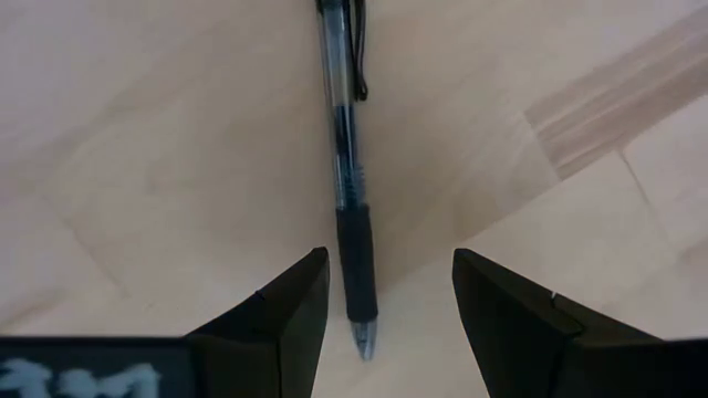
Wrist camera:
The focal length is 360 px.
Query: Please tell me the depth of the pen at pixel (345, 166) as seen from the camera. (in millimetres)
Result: The pen at pixel (345, 166) sits about 118 millimetres away.
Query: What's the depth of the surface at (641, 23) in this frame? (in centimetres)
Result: Roughly 11.5 centimetres from the viewpoint.
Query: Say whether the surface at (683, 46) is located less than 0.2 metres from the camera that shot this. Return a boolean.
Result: True
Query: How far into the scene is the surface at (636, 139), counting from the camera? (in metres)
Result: It's roughly 0.120 metres from the lens.
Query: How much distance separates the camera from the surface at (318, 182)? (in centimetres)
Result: 12.4 centimetres from the camera.
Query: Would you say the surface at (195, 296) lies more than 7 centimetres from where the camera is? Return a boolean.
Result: True
